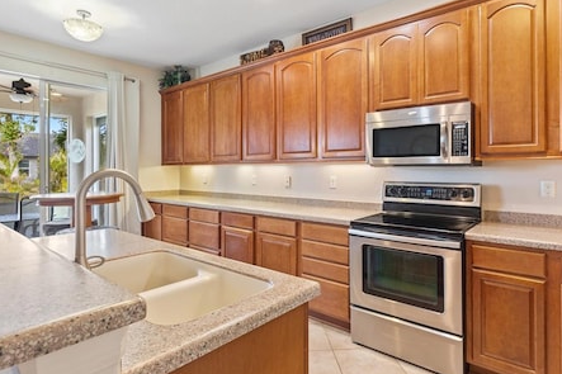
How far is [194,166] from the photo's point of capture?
16.0 ft

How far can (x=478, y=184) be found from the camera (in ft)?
8.00

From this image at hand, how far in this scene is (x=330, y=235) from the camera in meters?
2.71

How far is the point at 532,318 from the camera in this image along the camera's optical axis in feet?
6.07

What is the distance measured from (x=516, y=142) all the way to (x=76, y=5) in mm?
3540

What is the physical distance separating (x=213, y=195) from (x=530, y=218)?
346 cm

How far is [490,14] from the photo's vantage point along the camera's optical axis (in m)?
2.11

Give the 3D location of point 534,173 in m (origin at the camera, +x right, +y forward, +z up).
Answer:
(1.71, 2.24, 0.10)

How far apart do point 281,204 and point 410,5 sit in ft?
7.29

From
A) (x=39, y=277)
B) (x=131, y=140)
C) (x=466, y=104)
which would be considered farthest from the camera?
(x=131, y=140)

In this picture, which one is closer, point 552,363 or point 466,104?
point 552,363

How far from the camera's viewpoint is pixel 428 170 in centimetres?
270

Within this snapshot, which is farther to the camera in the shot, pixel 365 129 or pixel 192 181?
pixel 192 181

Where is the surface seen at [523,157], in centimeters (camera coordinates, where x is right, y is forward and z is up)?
(151, 207, 18)

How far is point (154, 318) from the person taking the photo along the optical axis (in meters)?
1.22

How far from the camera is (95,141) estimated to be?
4400 millimetres

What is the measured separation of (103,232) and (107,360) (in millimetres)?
1719

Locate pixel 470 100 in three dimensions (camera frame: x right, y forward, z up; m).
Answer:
(1.27, 2.22, 0.58)

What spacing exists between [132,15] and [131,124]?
1.68 m

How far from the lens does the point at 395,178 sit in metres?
2.89

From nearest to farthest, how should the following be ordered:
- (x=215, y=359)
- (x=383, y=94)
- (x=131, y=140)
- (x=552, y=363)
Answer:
(x=215, y=359) < (x=552, y=363) < (x=383, y=94) < (x=131, y=140)

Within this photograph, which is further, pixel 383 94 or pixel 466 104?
pixel 383 94

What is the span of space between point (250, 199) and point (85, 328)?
3.64m
